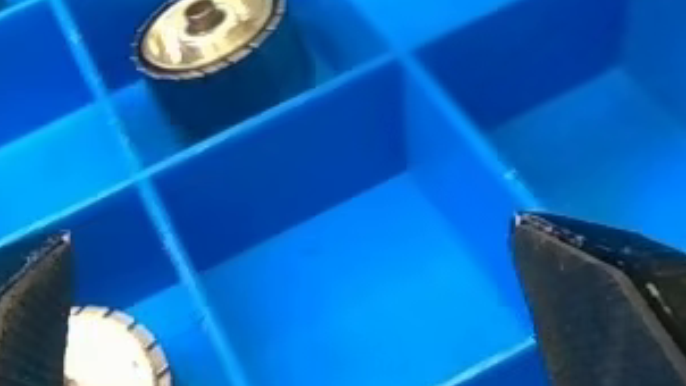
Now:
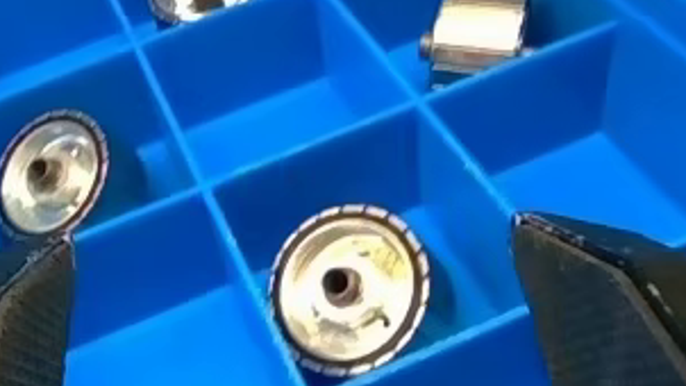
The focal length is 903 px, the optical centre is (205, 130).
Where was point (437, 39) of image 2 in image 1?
out of view
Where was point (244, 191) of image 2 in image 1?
out of view
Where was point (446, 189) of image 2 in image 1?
out of view
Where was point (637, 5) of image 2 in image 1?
out of view
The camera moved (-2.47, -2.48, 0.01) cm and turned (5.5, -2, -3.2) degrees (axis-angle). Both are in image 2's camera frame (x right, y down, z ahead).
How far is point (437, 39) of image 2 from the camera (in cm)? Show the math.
In image 1: out of view, so can't triangulate
Depth by eye ≈ 22.2 cm
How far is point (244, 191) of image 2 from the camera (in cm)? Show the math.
In image 1: out of view, so can't triangulate
Depth by eye ≈ 20.2 cm
